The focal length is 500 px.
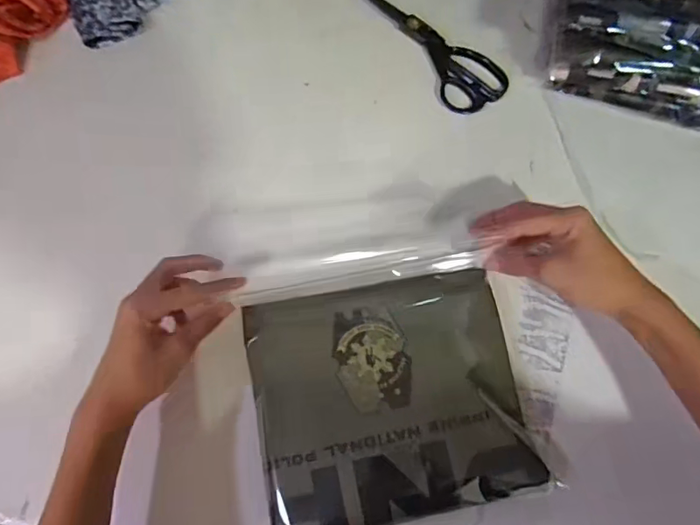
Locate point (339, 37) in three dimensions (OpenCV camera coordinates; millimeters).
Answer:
(-12, -262, 595)

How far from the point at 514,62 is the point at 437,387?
384 mm

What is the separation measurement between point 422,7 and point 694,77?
0.976 ft

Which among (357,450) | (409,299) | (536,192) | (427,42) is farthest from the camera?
(427,42)

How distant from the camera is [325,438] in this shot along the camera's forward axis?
40.7cm

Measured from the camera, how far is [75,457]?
34.1cm

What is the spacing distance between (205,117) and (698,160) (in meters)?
0.527

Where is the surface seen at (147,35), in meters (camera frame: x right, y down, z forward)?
(-0.239, -0.266, 0.597)

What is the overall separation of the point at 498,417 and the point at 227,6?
0.547m

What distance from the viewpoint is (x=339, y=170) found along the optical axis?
0.562 m

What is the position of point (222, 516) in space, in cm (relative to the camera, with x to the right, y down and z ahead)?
(-10.7, 21.4, 41.6)

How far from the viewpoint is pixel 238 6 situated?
1.998 feet

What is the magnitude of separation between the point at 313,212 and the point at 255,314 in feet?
0.469

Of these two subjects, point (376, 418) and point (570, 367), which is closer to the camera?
point (376, 418)

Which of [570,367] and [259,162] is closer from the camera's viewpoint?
[570,367]

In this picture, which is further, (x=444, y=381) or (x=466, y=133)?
(x=466, y=133)

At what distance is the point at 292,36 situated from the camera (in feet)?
1.953

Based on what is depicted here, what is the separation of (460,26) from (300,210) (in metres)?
0.292

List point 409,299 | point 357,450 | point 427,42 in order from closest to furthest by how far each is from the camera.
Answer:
point 357,450, point 409,299, point 427,42

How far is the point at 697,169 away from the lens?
532 mm

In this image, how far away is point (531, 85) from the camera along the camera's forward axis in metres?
0.567

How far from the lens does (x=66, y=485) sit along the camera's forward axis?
13.12 inches

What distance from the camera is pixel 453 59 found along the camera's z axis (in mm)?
575
